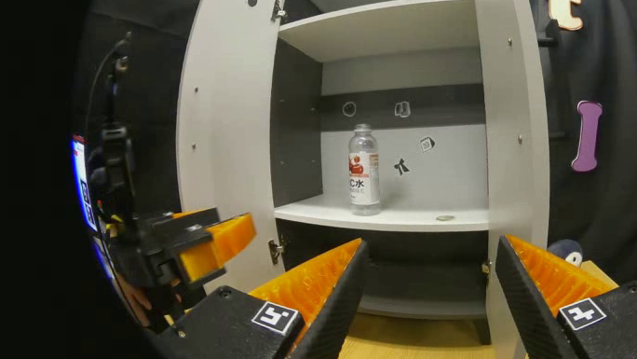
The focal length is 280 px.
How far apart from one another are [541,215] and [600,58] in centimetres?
106.6

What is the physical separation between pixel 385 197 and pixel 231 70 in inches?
20.86

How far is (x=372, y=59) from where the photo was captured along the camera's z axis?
72.6 centimetres

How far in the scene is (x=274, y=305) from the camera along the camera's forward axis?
0.092 meters

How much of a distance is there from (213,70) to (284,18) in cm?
28.4

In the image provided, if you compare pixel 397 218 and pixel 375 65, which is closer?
pixel 397 218

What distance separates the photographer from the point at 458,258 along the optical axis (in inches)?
26.35

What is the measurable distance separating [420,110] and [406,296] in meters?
0.525

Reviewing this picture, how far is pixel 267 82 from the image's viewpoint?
602mm

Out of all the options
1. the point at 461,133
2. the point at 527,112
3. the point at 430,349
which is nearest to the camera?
the point at 527,112

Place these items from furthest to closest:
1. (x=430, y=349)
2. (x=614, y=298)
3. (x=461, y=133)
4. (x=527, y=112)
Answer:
(x=461, y=133)
(x=430, y=349)
(x=527, y=112)
(x=614, y=298)

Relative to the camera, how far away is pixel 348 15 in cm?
48.5

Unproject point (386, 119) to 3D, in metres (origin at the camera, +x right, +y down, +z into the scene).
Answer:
(0.181, -0.181, 0.728)

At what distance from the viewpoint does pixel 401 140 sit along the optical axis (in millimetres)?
713

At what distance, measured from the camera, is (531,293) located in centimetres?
7.6

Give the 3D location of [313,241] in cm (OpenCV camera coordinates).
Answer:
(-2.4, 19.2, 75.9)

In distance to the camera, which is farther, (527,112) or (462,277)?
(462,277)

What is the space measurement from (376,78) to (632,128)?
3.295ft

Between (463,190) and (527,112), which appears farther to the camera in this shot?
(463,190)

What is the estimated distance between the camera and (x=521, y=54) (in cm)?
15.3

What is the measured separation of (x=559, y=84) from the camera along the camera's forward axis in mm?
661

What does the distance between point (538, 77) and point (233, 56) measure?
0.520 meters

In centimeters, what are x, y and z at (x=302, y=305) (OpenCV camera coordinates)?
(-1.2, 5.6, 10.1)
